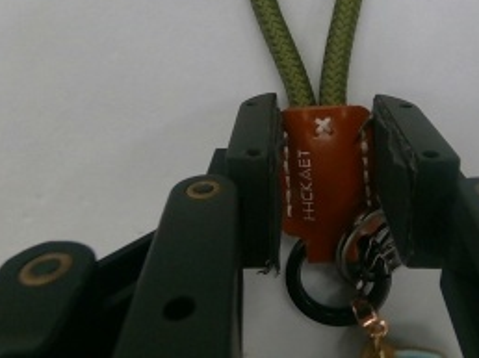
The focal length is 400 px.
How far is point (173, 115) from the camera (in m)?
0.110
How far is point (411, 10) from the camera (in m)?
0.115
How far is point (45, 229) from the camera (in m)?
0.108
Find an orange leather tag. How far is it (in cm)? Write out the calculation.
Location: (325, 171)
Edges: (326, 106), (326, 260)
Apparent size = 260 - 106 = 154 px
Real size ~ 3.5 cm
Distance = focal length * real size / apparent size = 400 * 3.5 / 154 = 9.1 cm
